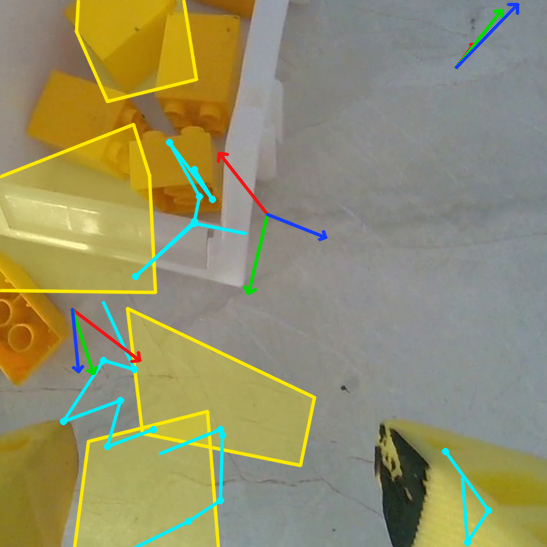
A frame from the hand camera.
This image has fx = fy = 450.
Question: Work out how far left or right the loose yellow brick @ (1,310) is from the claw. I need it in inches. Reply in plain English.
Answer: 4.1 inches left or so.

